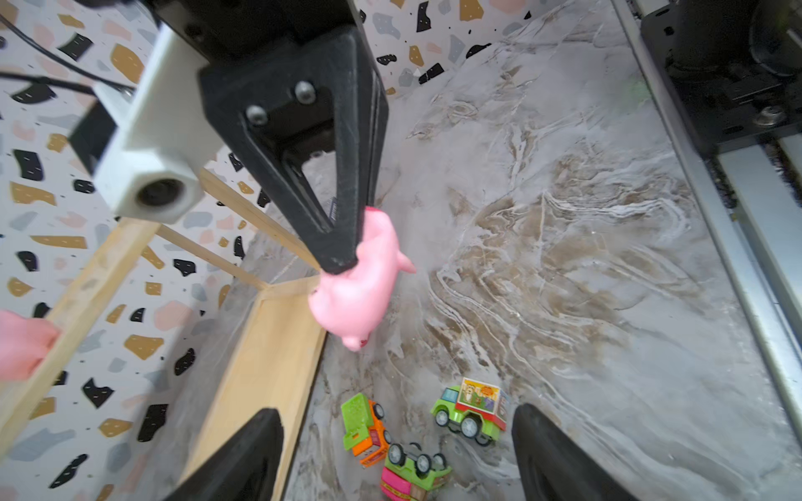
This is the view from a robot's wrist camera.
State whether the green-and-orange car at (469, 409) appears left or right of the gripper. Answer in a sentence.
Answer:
The side of the gripper that the green-and-orange car at (469, 409) is on is the right.
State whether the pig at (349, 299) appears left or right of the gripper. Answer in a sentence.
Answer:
The side of the gripper that the pig at (349, 299) is on is the left.
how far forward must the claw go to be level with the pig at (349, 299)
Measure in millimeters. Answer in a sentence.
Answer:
Along the gripper's pointing direction, the pig at (349, 299) lies ahead of the fingertips by 19 millimeters.
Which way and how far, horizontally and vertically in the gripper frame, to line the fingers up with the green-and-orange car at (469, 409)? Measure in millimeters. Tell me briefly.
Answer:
You'd move 52 millimeters to the right and 92 millimeters down.
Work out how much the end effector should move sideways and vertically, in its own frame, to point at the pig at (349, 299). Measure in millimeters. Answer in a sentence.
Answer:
It's 16 millimeters to the left and 33 millimeters up in the gripper's frame.
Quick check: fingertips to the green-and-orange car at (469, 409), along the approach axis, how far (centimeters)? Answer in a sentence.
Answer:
In the gripper's forward direction, the gap from the tips to the green-and-orange car at (469, 409) measures 7.2 centimeters.
